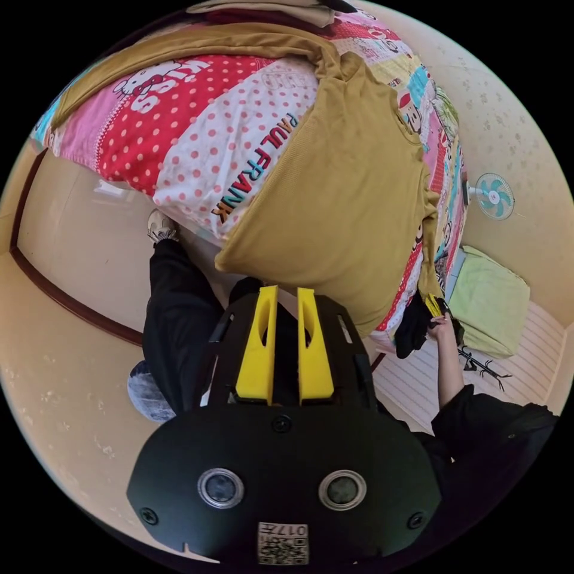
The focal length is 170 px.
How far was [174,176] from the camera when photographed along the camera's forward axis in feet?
0.48

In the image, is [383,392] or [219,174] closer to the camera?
[219,174]

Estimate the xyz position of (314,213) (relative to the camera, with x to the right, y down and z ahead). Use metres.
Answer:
(0.036, -0.120, 0.236)

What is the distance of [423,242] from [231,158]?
677 mm

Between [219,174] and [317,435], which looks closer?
[317,435]

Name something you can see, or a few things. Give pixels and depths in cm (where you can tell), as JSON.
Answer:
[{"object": "brown long sleeve", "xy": [353, 197], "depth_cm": 26.1}, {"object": "bed", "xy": [197, 149]}]

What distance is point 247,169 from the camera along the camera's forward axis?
6.92 inches

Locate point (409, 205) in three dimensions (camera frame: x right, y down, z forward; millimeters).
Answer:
(342, -250, 374)

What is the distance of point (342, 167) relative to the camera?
9.05 inches

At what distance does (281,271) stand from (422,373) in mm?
2653

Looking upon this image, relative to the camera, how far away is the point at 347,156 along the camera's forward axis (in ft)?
0.74

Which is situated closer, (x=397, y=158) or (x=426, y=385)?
(x=397, y=158)

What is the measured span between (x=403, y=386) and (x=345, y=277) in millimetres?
2619

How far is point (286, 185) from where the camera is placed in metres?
0.20

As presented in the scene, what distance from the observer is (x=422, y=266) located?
0.57m

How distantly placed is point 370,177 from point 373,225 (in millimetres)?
101

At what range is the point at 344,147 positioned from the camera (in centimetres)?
21.6

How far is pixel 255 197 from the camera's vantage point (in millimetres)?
196
